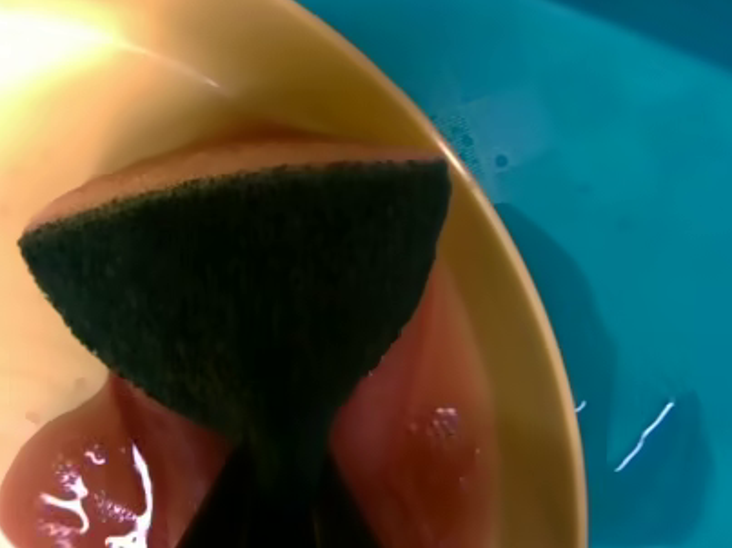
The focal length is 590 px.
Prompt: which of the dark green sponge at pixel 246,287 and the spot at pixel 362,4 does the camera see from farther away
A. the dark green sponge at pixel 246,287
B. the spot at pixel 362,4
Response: B

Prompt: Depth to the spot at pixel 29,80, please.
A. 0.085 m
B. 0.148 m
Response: A

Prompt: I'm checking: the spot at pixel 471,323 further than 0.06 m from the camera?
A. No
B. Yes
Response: B

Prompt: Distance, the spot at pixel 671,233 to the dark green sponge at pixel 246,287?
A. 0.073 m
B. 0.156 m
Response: A

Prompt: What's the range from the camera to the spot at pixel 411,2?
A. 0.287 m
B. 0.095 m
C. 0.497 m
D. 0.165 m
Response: B

